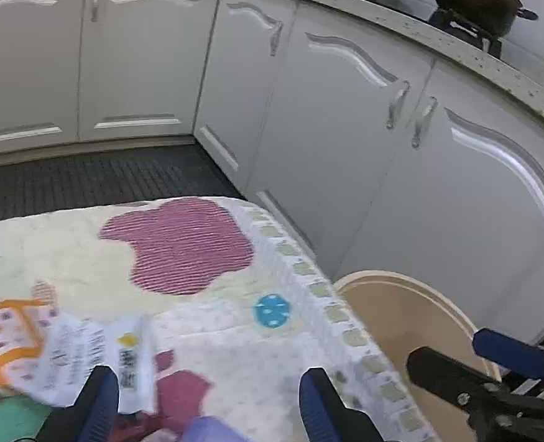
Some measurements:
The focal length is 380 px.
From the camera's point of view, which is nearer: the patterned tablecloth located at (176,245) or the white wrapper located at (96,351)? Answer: the white wrapper
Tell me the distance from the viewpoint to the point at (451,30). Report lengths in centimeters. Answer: roughly 80.2 centimeters
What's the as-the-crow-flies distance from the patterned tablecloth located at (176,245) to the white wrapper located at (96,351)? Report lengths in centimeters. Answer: roughly 14.3 centimeters
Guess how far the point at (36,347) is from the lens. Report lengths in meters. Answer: roughly 0.162 meters
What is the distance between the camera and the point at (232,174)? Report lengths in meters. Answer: roughly 1.308 meters
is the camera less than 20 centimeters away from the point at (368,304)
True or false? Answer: false
